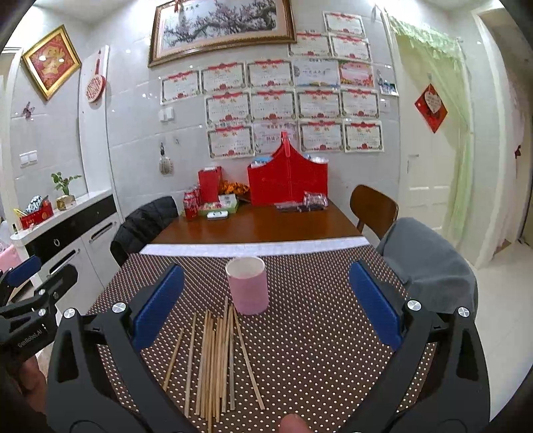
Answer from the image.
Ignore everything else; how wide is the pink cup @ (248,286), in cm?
7.7 centimeters or so.
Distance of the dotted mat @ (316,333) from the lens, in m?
Maybe 0.335 meters.
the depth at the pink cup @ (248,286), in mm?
I'd estimate 373 millimeters.
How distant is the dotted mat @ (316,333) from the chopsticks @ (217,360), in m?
I'd say 0.196 meters.
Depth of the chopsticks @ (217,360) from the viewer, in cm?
It's roughly 28.7 centimeters from the lens.
